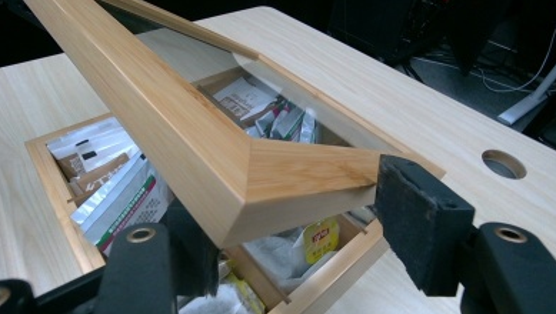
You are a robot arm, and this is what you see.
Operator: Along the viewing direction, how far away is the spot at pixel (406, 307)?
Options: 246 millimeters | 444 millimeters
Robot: 246 millimeters
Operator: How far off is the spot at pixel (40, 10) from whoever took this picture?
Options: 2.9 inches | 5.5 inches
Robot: 5.5 inches
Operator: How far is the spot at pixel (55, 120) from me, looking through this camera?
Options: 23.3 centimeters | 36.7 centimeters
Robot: 36.7 centimeters
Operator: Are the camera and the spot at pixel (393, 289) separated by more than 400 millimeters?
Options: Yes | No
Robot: No
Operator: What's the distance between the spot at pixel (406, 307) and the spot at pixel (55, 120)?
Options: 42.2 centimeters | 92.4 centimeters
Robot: 42.2 centimeters
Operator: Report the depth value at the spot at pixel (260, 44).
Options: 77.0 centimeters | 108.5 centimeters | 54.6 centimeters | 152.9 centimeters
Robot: 54.6 centimeters
